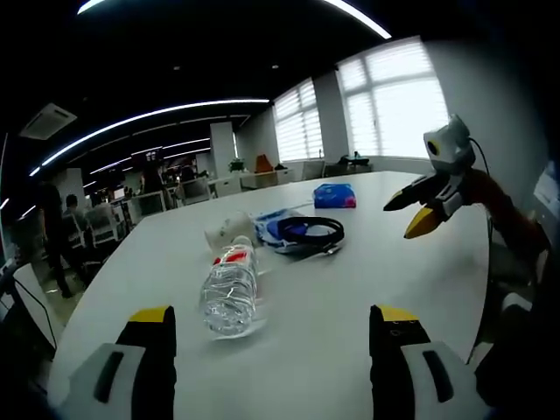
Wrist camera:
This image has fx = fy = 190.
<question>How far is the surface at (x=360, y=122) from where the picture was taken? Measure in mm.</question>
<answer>2326 mm.</answer>
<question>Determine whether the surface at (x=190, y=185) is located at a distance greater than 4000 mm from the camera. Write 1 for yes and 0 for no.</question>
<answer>0</answer>
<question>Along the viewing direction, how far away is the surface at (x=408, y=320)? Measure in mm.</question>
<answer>70 mm.</answer>
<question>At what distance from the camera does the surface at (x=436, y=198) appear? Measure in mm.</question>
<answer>182 mm.</answer>
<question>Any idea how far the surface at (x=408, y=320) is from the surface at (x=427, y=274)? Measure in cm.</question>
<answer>19.6 cm.</answer>
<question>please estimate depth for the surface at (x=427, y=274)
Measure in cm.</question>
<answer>19.6 cm.</answer>
